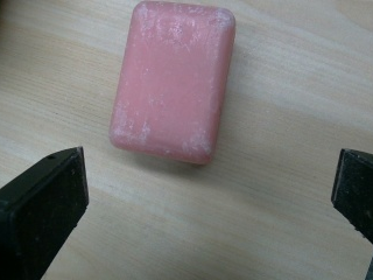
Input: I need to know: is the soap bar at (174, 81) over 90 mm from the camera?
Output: Yes.
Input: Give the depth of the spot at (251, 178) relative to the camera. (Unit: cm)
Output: 14.4 cm.
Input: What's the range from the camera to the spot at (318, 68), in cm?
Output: 14.1 cm.
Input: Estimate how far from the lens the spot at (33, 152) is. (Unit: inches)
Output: 6.4 in.
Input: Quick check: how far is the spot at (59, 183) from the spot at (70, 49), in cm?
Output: 12.1 cm.
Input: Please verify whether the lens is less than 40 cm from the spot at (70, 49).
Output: Yes.
